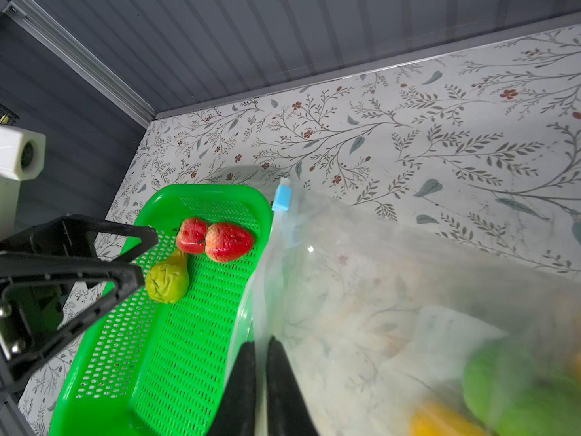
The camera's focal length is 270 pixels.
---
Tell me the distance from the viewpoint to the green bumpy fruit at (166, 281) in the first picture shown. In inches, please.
15.7
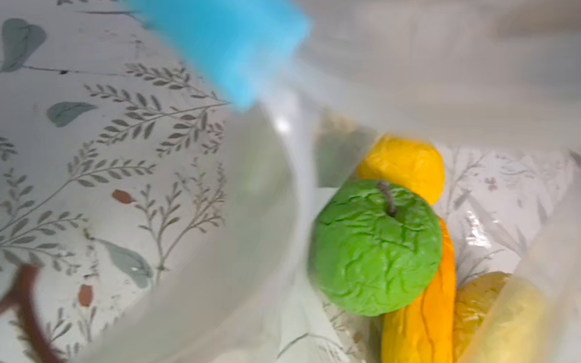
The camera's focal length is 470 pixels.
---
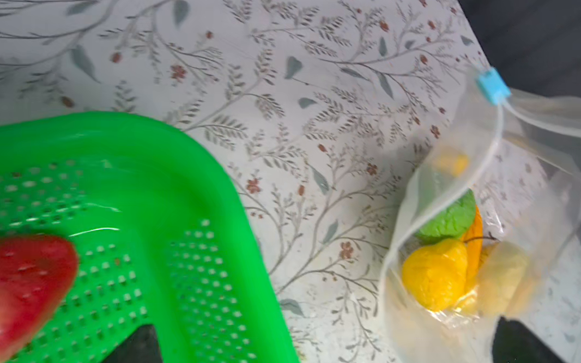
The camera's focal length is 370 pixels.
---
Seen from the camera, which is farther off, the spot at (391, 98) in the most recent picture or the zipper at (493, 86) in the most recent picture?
spot at (391, 98) in the most recent picture
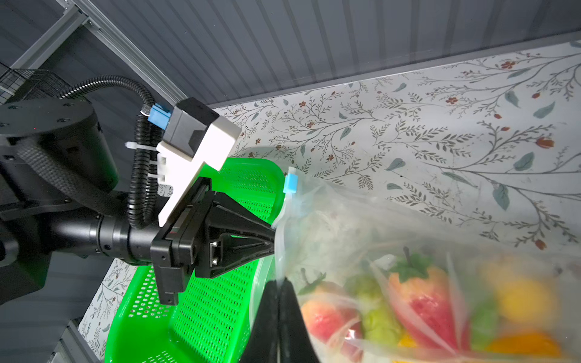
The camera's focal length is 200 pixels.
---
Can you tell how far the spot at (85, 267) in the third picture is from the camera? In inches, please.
10.2
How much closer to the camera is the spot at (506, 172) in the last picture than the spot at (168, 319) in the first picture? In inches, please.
6.3
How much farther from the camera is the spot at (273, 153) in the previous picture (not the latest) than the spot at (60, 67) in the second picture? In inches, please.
2.9
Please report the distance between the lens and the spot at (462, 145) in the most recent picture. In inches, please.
12.4
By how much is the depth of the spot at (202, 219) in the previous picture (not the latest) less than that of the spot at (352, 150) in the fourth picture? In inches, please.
7.0
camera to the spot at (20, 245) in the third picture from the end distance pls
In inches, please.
9.2
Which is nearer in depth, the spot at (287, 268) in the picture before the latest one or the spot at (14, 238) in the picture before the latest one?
spot at (14, 238) in the picture before the latest one
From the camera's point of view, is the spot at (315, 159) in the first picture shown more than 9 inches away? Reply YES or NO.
YES
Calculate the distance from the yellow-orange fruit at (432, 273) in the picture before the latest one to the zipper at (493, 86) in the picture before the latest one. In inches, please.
7.9
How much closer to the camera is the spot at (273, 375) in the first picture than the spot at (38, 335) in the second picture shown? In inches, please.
5.5
